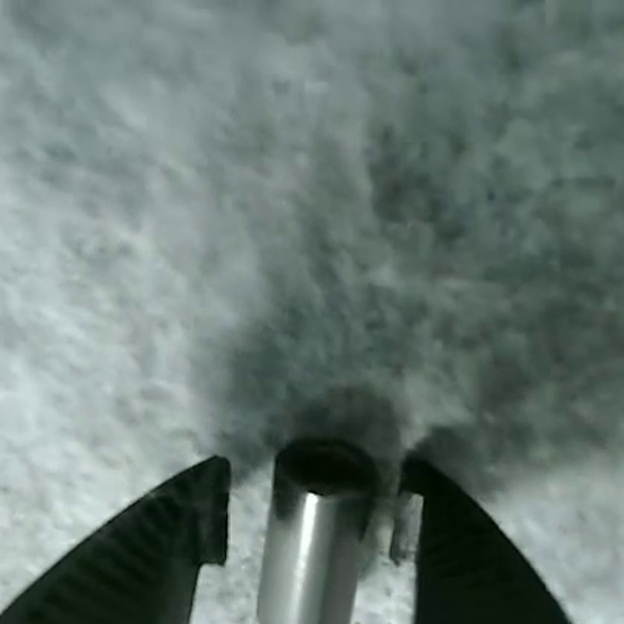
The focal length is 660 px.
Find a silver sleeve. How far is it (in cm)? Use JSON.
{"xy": [318, 555], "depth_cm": 11.2}
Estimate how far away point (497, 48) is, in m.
0.093
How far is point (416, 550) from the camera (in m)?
0.106
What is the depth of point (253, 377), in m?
0.116
